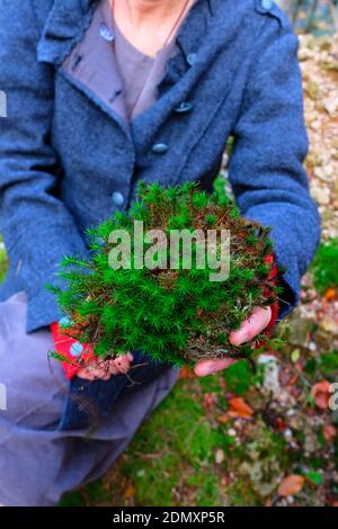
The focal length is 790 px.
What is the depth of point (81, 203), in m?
1.332
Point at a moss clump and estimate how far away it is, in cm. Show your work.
Position in the image: (169, 290)
Opposite edges: (68, 313), (270, 248)
Apparent size = sqrt((270 - 68)^2 + (313 - 248)^2) = 212 px
Physical size: about 25.0 cm
Depth = focal length * physical size / apparent size = 790 * 25.0 / 212 = 93.2 cm
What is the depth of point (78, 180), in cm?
130.7
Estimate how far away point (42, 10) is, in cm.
118.9
